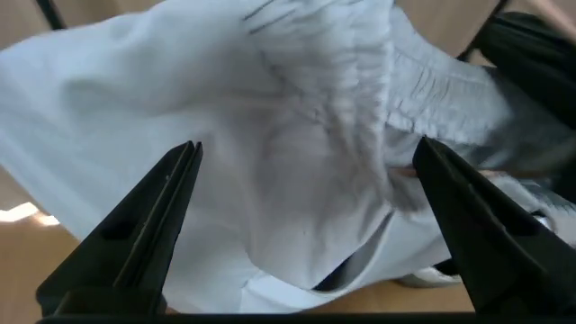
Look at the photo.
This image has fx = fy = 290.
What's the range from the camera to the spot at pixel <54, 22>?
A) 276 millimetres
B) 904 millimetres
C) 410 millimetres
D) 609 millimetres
C)

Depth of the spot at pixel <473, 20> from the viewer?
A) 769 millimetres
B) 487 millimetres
A)

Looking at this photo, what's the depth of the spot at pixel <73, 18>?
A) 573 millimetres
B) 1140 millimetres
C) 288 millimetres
A)

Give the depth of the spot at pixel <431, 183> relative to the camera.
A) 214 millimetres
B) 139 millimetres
B)

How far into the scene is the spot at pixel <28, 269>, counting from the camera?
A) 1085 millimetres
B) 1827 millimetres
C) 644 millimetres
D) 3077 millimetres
A)

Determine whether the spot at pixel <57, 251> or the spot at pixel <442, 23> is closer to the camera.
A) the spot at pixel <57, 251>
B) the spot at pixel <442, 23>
B)

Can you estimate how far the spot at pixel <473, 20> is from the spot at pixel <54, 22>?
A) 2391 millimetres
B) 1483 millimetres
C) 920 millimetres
C)

